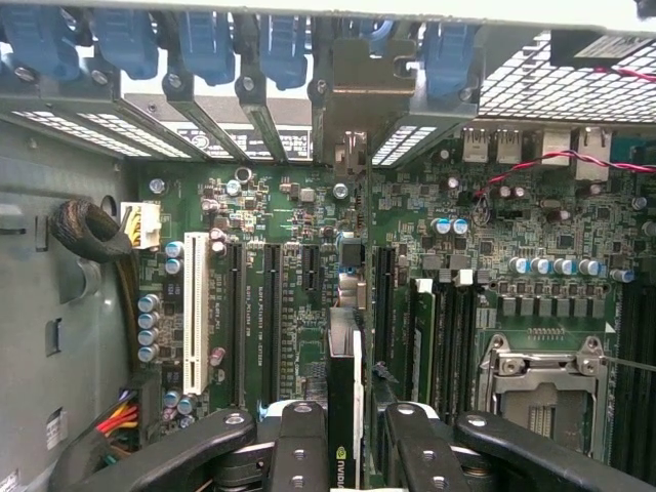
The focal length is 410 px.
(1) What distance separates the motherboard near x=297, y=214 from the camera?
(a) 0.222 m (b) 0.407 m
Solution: a
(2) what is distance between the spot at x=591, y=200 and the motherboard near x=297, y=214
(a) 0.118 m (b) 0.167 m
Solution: b
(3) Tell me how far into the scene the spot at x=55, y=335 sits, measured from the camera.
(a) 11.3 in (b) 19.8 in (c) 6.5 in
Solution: c
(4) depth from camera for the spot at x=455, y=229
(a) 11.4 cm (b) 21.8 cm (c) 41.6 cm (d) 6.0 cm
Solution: b
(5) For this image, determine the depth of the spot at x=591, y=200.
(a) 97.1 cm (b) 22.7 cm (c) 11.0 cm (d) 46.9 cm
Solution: b
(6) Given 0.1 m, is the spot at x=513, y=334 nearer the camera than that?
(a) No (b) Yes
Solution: a
